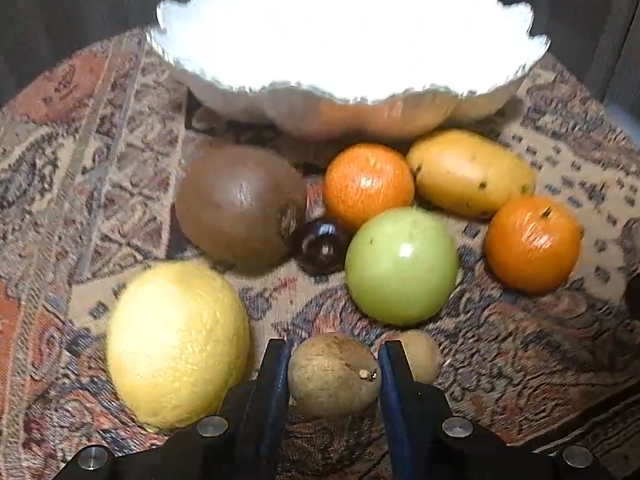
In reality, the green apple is five centimetres wide.
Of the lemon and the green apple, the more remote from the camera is the green apple.
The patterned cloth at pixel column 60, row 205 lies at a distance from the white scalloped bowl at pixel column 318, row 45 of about twenty-five centimetres.
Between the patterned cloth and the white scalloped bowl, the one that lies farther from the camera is the white scalloped bowl.
